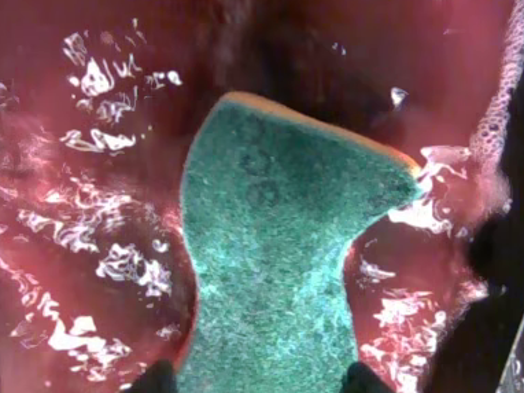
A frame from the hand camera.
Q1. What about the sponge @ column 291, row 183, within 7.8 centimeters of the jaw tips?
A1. yes

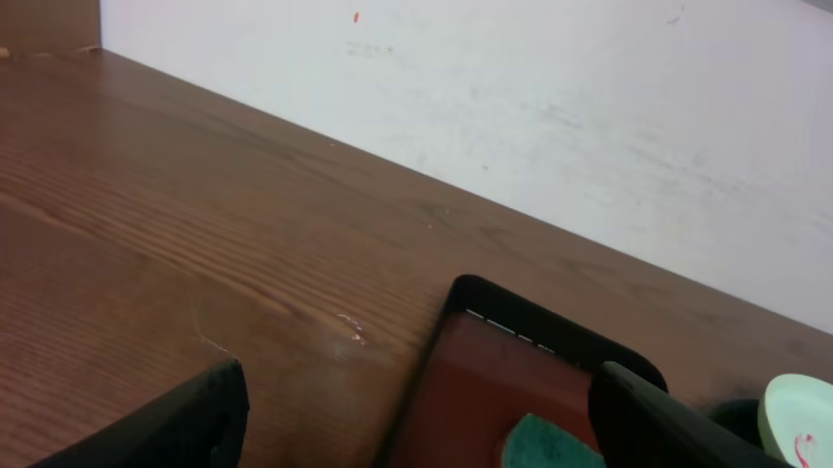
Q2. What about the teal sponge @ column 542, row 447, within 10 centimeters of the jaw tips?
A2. no

